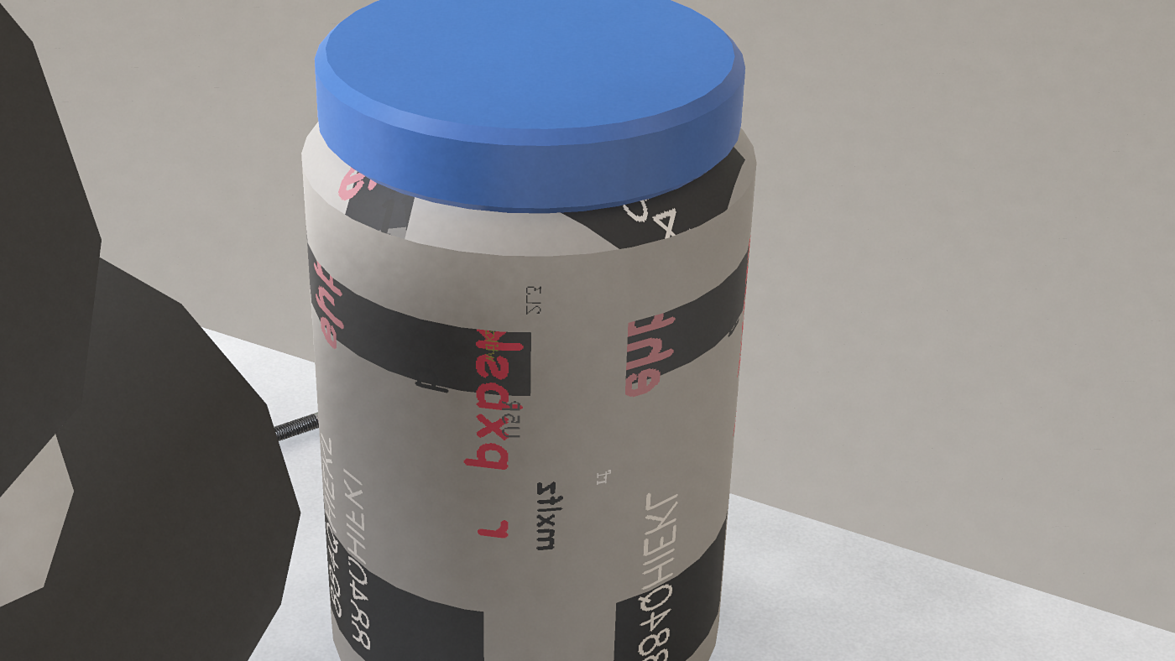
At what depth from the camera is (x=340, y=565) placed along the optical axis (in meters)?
0.340

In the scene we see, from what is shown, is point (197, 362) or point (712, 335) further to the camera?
point (712, 335)

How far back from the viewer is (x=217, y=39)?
2970 millimetres

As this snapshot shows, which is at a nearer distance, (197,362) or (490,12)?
(197,362)

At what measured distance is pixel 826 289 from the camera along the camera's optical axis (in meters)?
2.267

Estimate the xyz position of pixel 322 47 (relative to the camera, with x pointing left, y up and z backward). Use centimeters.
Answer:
(4.6, 5.0, -30.5)

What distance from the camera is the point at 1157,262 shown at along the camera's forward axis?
235.6 centimetres

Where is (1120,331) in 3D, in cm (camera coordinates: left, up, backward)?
(-66.9, -0.2, -219.2)

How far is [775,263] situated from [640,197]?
2054 mm

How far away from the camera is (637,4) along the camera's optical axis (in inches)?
12.82

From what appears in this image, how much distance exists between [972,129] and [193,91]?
122.8cm

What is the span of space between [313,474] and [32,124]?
27.6 cm

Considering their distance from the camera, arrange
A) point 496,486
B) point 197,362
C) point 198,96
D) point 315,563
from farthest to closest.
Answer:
1. point 198,96
2. point 315,563
3. point 496,486
4. point 197,362

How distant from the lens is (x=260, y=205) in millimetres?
2435

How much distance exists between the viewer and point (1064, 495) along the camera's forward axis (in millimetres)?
1886

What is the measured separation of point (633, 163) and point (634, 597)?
88 mm

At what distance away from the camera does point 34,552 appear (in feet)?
0.669

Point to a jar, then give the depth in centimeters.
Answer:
[527, 325], 28.8 centimeters
